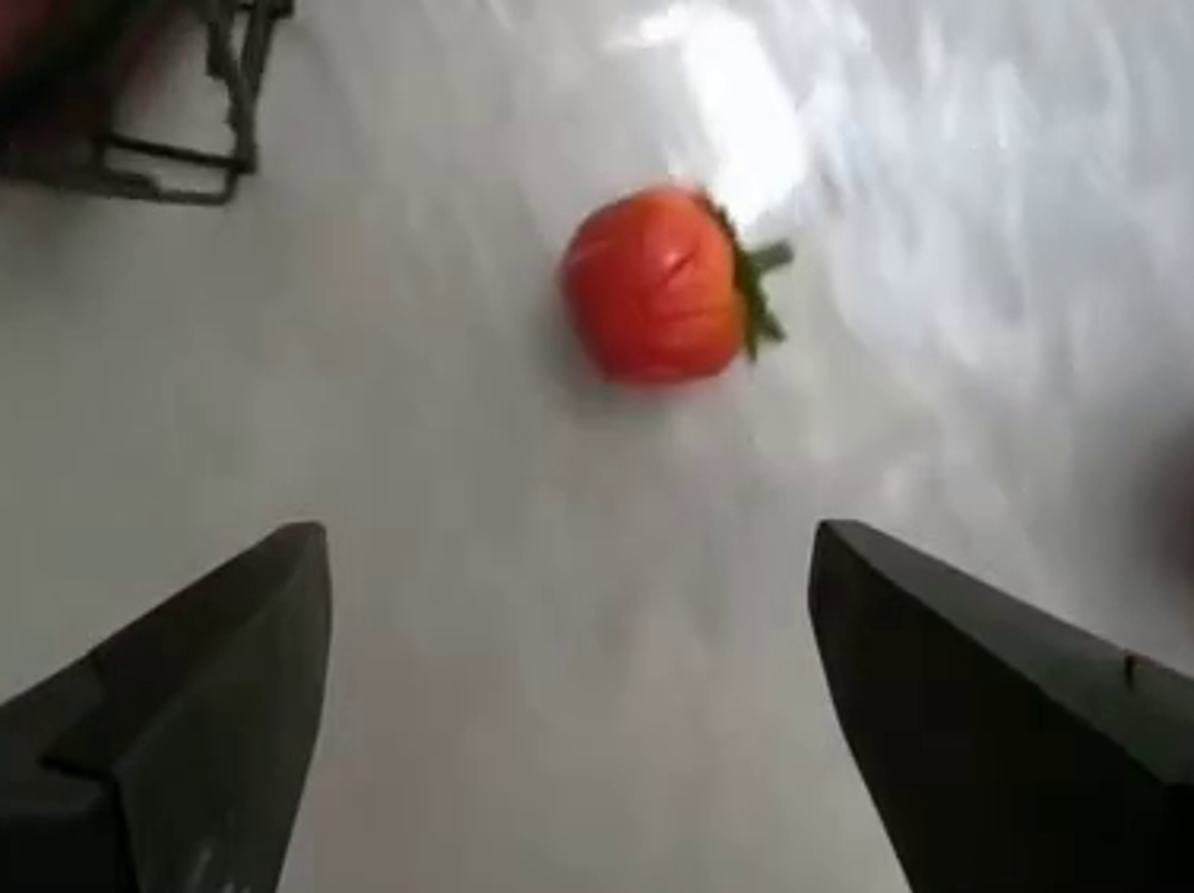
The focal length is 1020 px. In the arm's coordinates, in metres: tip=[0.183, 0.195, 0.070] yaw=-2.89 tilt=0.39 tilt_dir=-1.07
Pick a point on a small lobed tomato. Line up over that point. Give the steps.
Small lobed tomato: at (660, 277)
Where the gripper would land: (577, 513)
Offset right in the picture ~ 0.013 m
Offset up in the picture ~ 0.038 m
Picture right, in the arm's axes = (cos(yaw), sin(yaw)) = (cos(-2.89), sin(-2.89)) = (-0.969, -0.249)
Picture up, in the arm's axes = (-sin(yaw), cos(yaw)) = (0.249, -0.969)
Move = offset right * picture right + offset up * picture up = 0.013 * (-0.969, -0.249) + 0.038 * (0.249, -0.969) = (-0.003, -0.040) m
Target = tip + move = (0.183, 0.195) + (-0.003, -0.040) = (0.180, 0.155) m
Distance to move = sqrt((-0.003)**2 + (-0.040)**2) = 0.040 m
Lined up before moving (within 0.02 m)? 0.040 >= 0.02, so no
